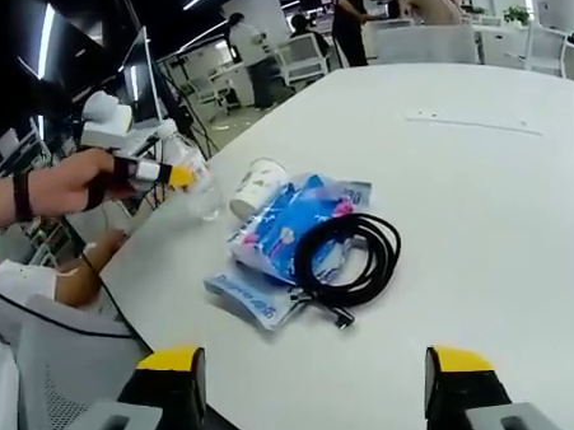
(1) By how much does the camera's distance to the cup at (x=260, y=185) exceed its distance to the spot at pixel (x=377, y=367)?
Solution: 18.0 centimetres.
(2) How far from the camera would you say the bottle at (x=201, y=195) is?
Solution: 40.4 centimetres.
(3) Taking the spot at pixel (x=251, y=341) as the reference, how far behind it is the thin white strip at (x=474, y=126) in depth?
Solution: 15.3 centimetres.
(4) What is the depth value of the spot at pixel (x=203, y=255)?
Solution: 38.4 centimetres.
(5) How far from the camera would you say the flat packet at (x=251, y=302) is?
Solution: 25.9 centimetres.
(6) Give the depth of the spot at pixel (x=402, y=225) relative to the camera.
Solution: 29.2 centimetres.
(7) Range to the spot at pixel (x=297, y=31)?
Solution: 268.0 centimetres.
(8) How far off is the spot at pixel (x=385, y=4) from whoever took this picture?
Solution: 216.1 centimetres.
